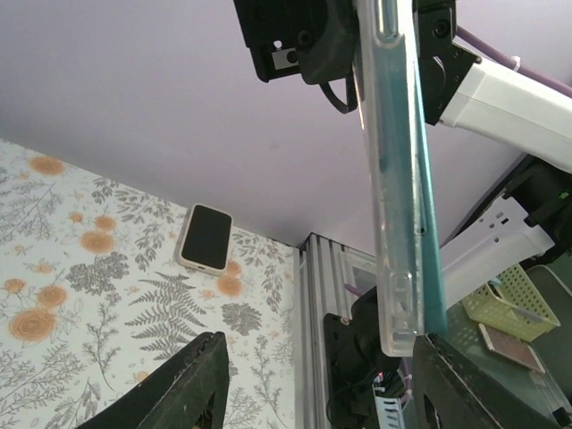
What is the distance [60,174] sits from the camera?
2.052ft

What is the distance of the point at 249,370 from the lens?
50.8 cm

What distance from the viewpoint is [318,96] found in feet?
2.121

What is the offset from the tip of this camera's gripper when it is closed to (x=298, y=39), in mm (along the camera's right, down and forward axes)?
(-3, -119, 92)

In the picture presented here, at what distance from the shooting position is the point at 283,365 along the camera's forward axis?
1.757 feet

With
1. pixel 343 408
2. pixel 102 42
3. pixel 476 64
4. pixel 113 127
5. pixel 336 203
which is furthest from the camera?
pixel 336 203

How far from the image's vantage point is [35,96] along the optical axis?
65.0cm

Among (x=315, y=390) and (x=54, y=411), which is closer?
(x=54, y=411)

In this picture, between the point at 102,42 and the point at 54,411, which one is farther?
the point at 102,42

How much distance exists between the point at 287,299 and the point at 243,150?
275mm

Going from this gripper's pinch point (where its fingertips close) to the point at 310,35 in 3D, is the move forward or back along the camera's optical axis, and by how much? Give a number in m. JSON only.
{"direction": "forward", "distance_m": 0.093}

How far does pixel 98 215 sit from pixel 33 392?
0.891 feet

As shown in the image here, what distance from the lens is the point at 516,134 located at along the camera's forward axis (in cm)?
31.2

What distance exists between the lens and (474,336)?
0.784m

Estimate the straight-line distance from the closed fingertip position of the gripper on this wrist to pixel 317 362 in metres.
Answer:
0.497

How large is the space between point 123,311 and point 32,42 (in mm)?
432

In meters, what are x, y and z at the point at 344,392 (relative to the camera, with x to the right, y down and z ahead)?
(0.081, 0.243, 0.523)

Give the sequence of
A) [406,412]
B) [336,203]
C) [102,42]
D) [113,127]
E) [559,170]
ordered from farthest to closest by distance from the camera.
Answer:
[336,203] > [113,127] > [102,42] > [406,412] > [559,170]

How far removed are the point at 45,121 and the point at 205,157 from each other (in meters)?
0.265

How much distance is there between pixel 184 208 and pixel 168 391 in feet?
2.146

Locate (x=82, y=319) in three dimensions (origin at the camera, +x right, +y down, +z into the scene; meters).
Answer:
(-0.234, 0.122, 0.464)

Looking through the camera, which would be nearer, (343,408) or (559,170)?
(559,170)

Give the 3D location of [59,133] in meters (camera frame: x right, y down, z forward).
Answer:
(-0.384, -0.138, 0.684)

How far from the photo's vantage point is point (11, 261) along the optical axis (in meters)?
0.482

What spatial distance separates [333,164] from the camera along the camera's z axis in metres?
0.720

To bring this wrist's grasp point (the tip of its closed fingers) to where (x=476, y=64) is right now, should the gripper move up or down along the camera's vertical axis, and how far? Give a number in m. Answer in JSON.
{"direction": "up", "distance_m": 0.144}

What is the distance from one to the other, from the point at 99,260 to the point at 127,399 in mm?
525
